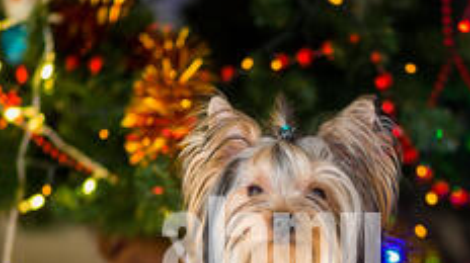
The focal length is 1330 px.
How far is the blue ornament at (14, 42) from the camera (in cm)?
318.4
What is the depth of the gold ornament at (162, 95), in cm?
288.1
